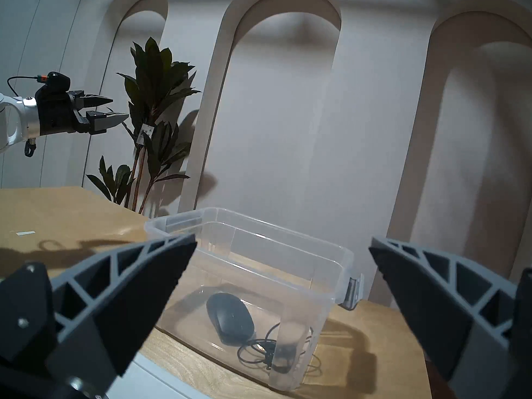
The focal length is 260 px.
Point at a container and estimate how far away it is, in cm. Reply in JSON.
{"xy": [293, 272], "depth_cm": 46.6}
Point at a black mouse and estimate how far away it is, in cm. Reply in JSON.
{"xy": [230, 316], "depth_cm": 31.3}
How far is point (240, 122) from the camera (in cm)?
183.3
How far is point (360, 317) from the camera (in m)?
0.523
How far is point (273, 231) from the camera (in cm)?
48.6
